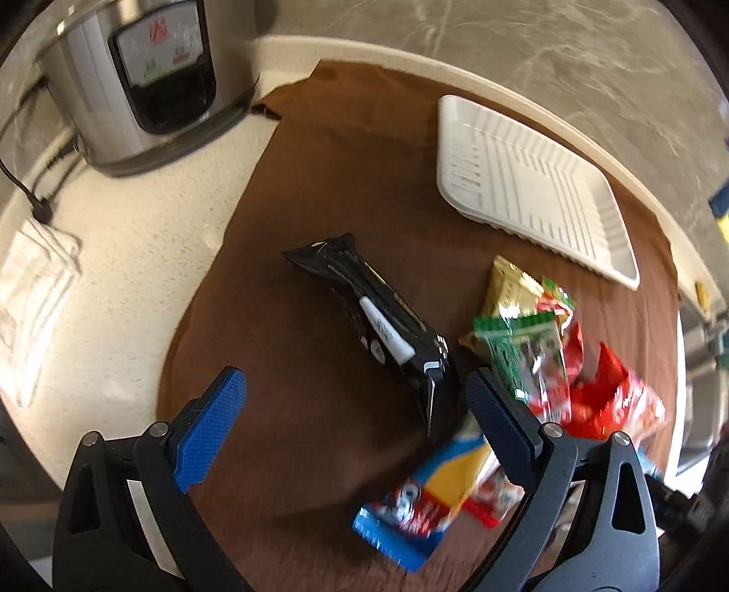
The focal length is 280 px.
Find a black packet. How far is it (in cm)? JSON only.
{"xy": [393, 334], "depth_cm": 15.5}
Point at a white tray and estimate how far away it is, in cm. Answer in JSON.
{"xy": [502, 173], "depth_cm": 27.8}
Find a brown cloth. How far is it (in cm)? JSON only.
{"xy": [327, 430], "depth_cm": 15.4}
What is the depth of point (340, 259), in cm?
17.4
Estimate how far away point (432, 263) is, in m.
0.210
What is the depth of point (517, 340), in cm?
16.4
